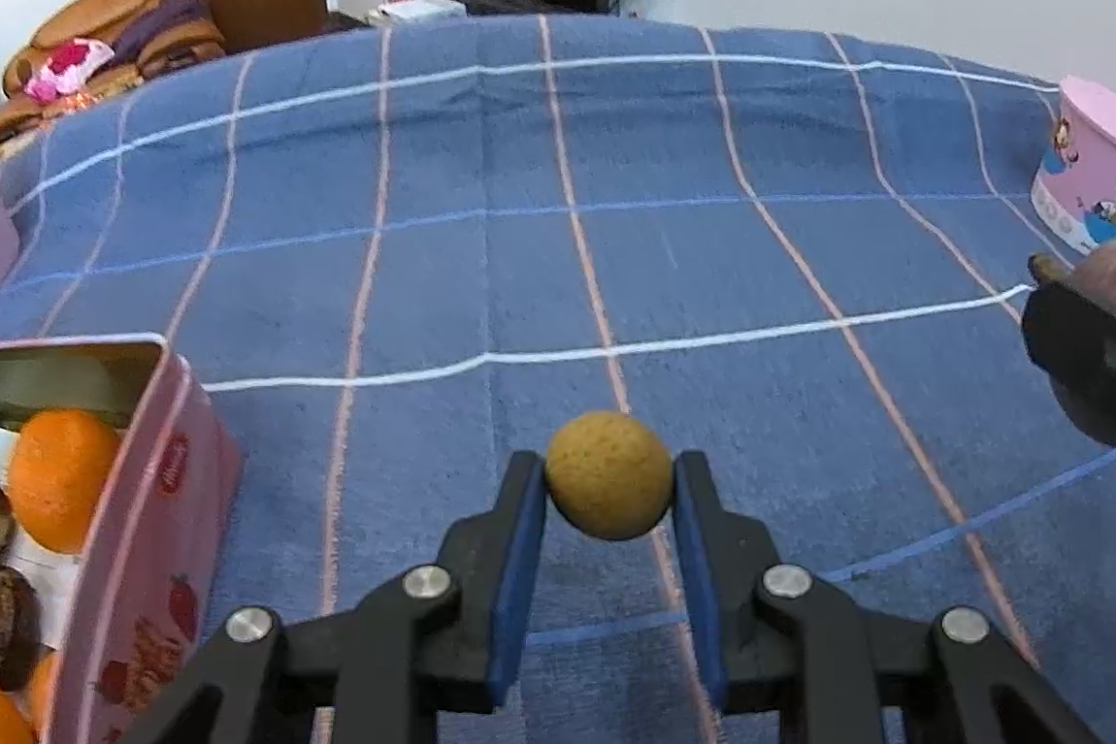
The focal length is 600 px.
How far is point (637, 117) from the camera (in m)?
0.29
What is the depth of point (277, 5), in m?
3.18
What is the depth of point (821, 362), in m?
0.20
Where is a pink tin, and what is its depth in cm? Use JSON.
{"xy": [1079, 188], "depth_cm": 25.6}
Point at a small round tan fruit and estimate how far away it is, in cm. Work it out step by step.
Pixel: (610, 469)
Endpoints: (608, 411), (608, 539)
Span in pixels = 539 − 411 = 128 px
Physical span ≈ 2.5 cm
Depth = focal length × physical span ÷ span in pixels = 600 × 2.5 ÷ 128 = 11.7 cm
